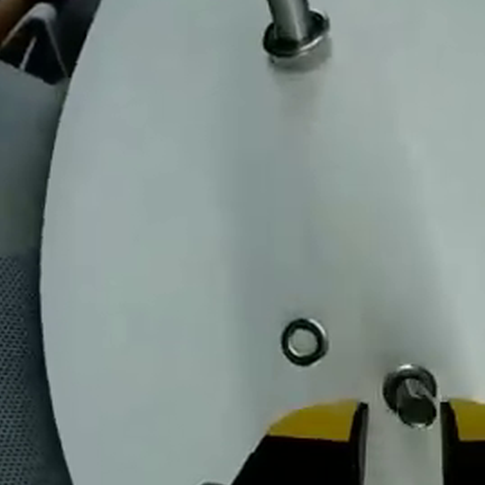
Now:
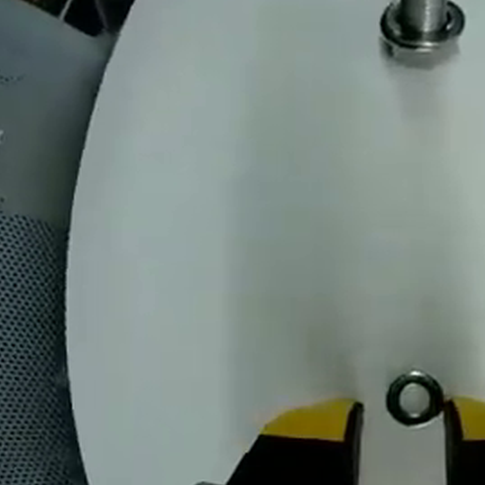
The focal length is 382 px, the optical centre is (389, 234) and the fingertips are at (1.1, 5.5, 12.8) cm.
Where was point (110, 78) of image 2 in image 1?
[67, 118]
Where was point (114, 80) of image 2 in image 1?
[69, 119]
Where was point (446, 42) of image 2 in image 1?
[314, 46]
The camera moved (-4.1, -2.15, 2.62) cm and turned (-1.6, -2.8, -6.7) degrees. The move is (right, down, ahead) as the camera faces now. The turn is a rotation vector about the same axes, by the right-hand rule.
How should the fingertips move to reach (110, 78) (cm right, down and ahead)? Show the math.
In image 1: (67, 118)
Lens distortion: too large to triangulate
Estimated depth ≈ 17.1 cm
Right of the camera ≈ -17.0 cm
Down from the camera ≈ -9.5 cm
Offset = (right, down, depth) - fingertips = (-17.0, -9.5, 17.1) - (1.1, 5.5, 12.8) = (-18.1, -15.0, 4.3) cm
Between the fingers? no
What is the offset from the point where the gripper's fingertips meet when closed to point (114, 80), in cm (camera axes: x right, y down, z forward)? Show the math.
In image 1: (69, 119)
Lens distortion: too large to triangulate
Estimated depth ≈ 17.0 cm
Right of the camera ≈ -16.5 cm
Down from the camera ≈ -9.2 cm
Offset = (right, down, depth) - fingertips = (-16.5, -9.2, 17.0) - (1.1, 5.5, 12.8) = (-17.6, -14.7, 4.2) cm
Between the fingers? no
